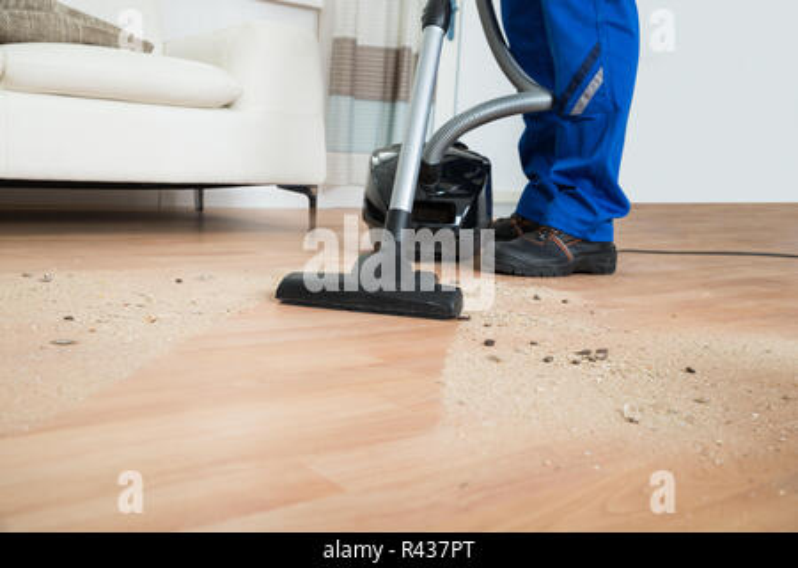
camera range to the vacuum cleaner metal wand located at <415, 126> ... 1.93 metres
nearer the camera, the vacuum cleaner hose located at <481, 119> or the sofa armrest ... the vacuum cleaner hose
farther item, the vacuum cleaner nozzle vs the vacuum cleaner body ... the vacuum cleaner body
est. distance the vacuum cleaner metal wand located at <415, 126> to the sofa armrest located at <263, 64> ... 0.92 metres
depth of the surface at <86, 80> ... 2.44 metres
